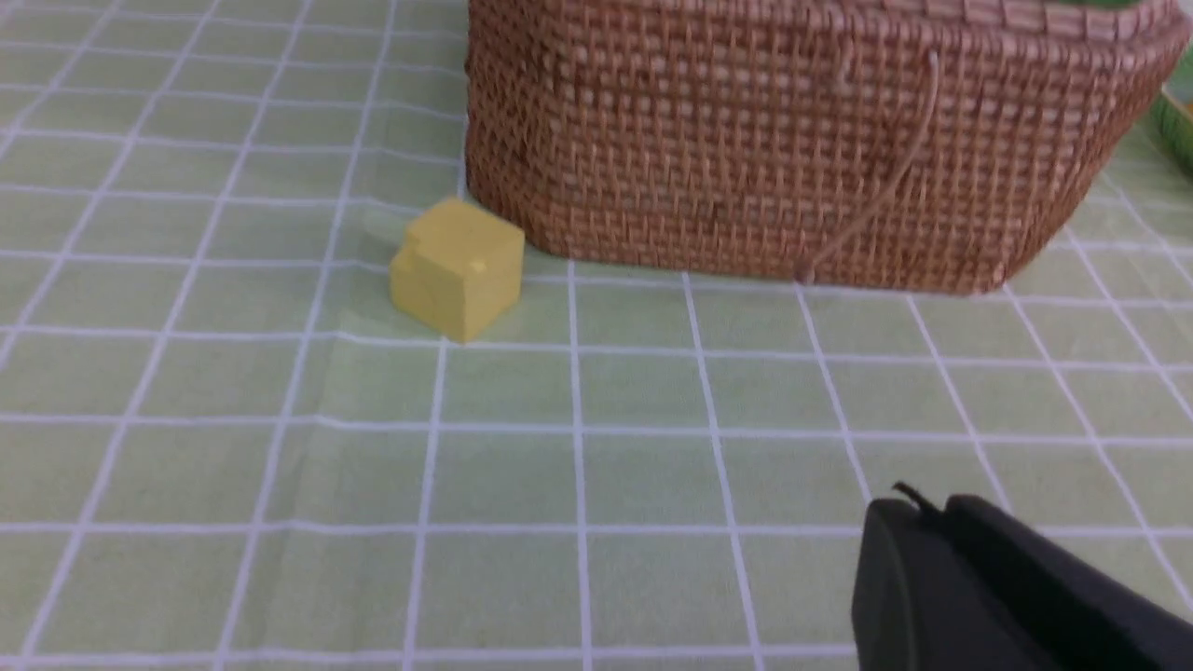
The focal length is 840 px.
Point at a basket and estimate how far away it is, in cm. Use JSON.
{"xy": [792, 140], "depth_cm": 30.4}
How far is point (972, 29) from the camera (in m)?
0.28
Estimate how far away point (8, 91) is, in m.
0.39
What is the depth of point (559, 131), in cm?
30.7
